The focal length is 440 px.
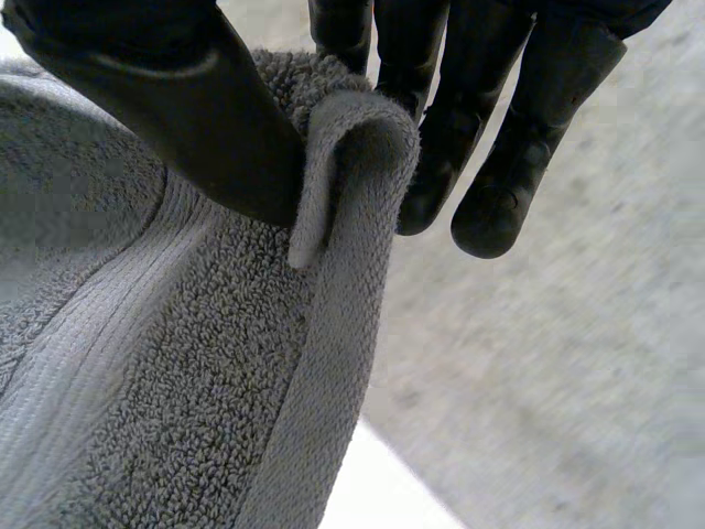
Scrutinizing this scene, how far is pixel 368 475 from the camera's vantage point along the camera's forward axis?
0.513 metres

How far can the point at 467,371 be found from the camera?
53.1 centimetres

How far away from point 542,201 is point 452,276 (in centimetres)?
13.6

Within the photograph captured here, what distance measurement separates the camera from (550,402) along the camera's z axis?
1.599 feet

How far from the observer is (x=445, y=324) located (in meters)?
0.545

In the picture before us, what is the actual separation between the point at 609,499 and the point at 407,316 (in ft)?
0.962

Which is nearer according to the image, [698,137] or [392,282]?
[698,137]

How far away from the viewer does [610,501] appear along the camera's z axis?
457 millimetres

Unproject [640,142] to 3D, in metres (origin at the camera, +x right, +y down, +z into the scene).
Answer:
(0.310, -0.126, 0.456)

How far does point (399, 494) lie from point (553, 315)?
278 mm

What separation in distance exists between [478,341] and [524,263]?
0.107 meters

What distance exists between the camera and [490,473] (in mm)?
515

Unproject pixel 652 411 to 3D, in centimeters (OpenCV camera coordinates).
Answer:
(31.3, 15.5, 44.3)

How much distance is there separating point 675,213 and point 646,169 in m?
0.054

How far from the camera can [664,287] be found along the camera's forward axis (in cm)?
44.2

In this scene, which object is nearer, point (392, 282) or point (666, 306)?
point (666, 306)

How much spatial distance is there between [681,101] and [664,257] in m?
0.160

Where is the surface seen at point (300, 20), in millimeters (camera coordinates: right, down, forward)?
(-74, -367, 658)

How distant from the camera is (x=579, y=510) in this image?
0.470 metres

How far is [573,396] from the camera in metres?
0.477
